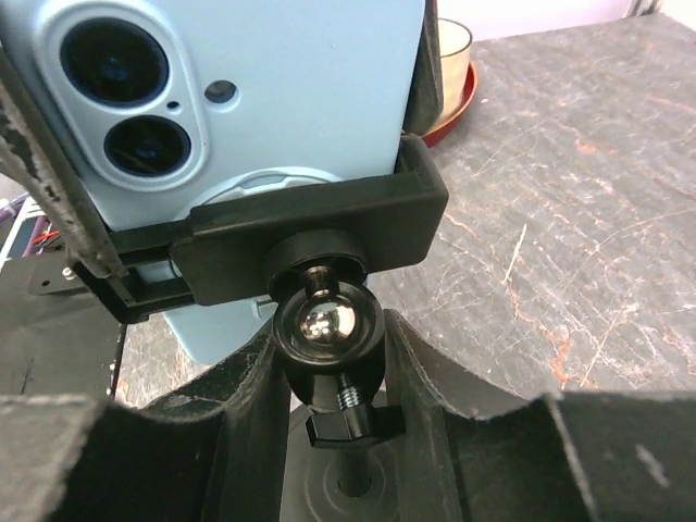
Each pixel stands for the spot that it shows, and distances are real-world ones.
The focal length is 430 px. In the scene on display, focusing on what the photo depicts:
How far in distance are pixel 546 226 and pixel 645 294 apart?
3.48 inches

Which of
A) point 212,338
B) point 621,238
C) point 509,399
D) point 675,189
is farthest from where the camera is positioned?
point 675,189

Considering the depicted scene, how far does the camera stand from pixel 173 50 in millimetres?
73

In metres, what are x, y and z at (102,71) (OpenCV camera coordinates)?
(-0.042, -0.033, 0.072)

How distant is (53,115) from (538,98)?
0.517 metres

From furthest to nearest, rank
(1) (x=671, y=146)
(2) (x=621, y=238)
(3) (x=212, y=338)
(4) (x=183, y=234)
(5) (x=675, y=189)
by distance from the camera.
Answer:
(1) (x=671, y=146) → (5) (x=675, y=189) → (2) (x=621, y=238) → (3) (x=212, y=338) → (4) (x=183, y=234)

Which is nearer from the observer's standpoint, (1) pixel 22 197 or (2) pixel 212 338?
(2) pixel 212 338

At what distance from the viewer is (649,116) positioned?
447 mm

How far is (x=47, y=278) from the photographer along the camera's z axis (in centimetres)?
34.8

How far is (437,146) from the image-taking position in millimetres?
438

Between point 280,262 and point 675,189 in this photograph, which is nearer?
point 280,262

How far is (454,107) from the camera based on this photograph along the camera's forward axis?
0.427 m

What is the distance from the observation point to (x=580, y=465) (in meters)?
0.033

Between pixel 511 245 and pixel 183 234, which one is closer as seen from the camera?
pixel 183 234

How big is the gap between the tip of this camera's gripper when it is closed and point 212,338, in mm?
46

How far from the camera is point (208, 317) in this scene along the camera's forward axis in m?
0.141

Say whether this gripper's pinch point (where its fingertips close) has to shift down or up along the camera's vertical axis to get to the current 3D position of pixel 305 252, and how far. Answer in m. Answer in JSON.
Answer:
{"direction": "up", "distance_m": 0.023}

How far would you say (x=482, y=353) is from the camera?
0.289 meters

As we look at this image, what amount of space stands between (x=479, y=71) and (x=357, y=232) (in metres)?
0.509

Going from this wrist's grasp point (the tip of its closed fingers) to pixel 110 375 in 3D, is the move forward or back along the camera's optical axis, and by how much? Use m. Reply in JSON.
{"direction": "forward", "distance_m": 0.146}

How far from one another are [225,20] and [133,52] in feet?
0.055

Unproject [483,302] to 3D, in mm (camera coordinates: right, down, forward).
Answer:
(102, 30, 315)

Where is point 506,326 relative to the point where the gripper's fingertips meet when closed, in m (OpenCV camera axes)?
(0.115, 0.025, 0.152)

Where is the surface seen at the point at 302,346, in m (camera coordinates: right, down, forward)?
(-0.010, 0.020, 0.099)

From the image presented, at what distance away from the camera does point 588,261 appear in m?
0.332

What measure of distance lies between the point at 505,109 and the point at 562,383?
323 mm

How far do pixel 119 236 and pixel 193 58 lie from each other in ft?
0.160
